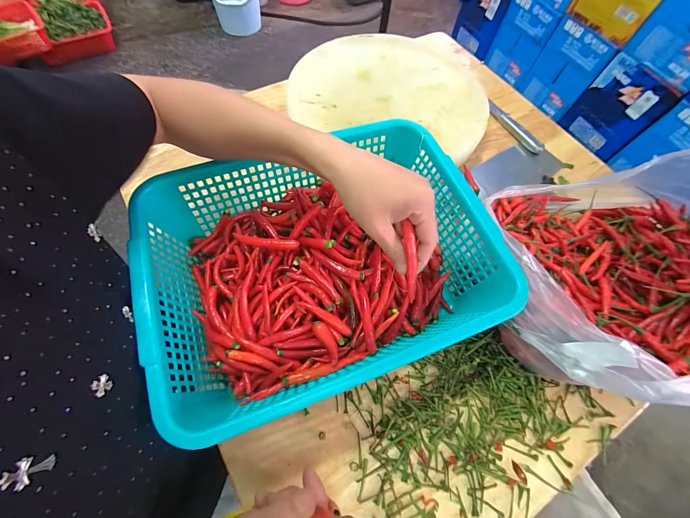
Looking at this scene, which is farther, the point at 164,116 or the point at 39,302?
the point at 164,116

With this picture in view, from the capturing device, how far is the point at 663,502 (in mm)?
1003

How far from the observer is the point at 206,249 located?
1.356 feet

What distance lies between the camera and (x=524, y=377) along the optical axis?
1.248 feet

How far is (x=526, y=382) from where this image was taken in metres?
0.38

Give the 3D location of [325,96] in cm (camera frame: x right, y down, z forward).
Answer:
(-3.6, -29.9, 54.9)

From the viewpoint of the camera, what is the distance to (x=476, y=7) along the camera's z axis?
1.29 meters

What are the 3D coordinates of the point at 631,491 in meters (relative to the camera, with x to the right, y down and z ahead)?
(0.951, 0.770, 0.992)

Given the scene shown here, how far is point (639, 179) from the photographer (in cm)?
43.8

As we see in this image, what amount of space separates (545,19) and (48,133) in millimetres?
1480

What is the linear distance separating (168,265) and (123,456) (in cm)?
18.8

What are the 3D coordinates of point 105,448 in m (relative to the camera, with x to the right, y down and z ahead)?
(-0.181, 0.143, 0.226)

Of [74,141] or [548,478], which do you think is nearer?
[74,141]

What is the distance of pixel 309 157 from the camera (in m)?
0.28

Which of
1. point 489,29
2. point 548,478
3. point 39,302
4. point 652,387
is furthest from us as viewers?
point 489,29

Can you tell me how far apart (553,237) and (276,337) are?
415 mm

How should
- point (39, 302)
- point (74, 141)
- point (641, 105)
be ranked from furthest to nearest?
point (641, 105) → point (74, 141) → point (39, 302)

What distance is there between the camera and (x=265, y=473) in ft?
1.09

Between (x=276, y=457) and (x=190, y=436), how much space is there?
0.431ft

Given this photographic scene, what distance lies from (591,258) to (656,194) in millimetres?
144

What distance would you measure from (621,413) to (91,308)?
23.27 inches

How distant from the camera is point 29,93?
22.5cm

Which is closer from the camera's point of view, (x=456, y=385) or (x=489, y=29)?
(x=456, y=385)
